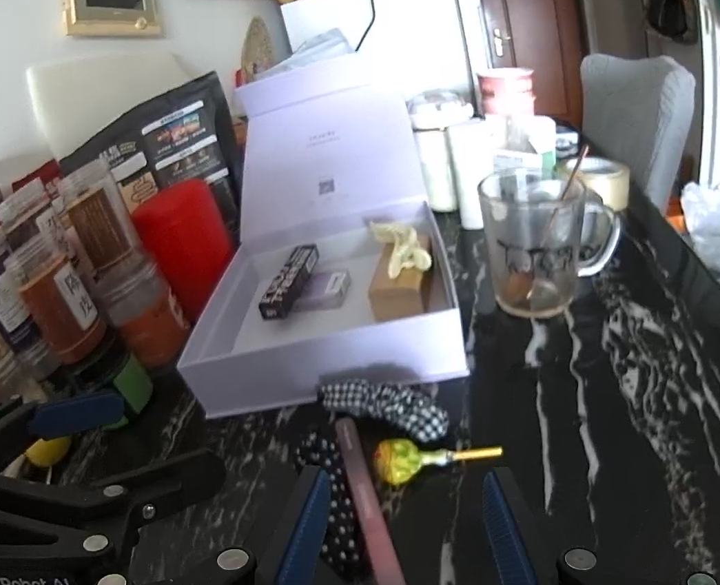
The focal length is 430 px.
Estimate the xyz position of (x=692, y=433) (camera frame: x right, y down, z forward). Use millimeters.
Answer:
(215, 83, 202)

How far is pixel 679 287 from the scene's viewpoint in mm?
325

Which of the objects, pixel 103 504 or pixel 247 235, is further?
pixel 247 235

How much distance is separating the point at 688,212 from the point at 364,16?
5.091 feet

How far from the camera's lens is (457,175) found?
486 millimetres

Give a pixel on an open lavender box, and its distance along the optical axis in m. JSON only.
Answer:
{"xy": [305, 369], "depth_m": 0.308}

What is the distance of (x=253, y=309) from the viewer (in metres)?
0.466

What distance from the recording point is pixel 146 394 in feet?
1.230

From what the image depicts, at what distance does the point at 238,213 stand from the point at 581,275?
426 mm

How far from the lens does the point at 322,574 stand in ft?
0.658

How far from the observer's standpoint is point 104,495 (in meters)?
0.099

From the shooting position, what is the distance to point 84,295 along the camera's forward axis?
0.338 meters

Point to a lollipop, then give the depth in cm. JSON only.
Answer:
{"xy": [398, 460], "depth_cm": 23.1}

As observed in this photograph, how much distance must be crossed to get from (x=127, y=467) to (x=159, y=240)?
0.230 metres

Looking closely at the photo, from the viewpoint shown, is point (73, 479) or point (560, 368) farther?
point (73, 479)

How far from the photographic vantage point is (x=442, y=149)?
506 mm

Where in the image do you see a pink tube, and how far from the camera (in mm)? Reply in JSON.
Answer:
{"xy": [371, 528], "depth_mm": 206}

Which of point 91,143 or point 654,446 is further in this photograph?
point 91,143

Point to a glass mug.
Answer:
[543, 253]

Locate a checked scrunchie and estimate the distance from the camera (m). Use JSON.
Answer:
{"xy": [387, 404], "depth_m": 0.261}

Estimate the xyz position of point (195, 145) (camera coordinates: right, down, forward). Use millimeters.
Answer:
(-216, -199, 506)

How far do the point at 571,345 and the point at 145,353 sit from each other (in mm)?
398
